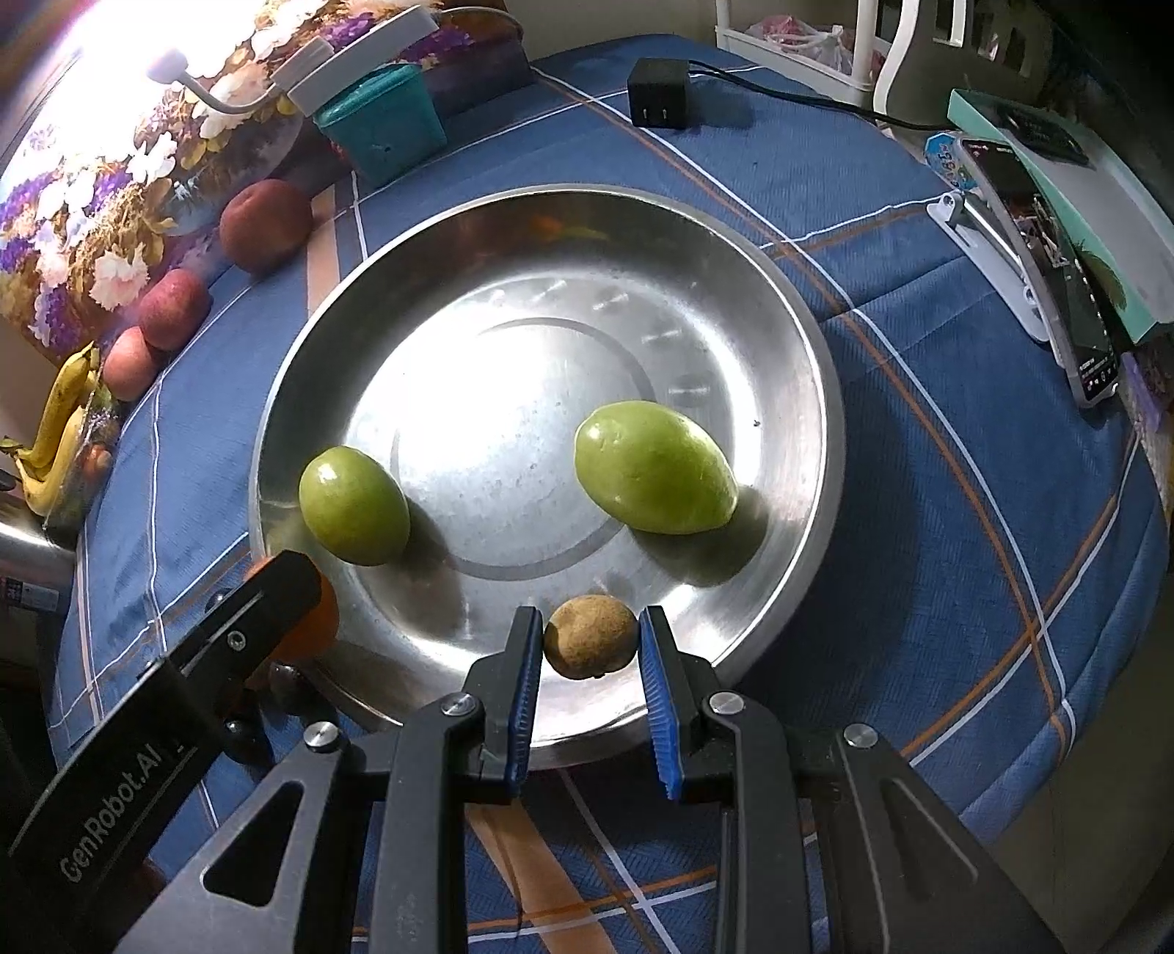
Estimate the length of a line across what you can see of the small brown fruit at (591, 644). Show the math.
Real size: about 2.3 cm
Edges: (591, 594), (591, 679)
Size in pixels = 679 - 594 = 85 px
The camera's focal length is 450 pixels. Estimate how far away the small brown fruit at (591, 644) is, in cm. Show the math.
Distance = focal length * real size / size in pixels = 450 * 2.3 / 85 = 12.2 cm
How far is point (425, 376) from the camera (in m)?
0.193
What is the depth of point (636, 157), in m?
0.214
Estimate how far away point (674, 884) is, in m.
0.117
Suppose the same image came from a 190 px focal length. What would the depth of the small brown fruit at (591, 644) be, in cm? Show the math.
Distance = focal length * real size / size in pixels = 190 * 2.3 / 85 = 5.1 cm
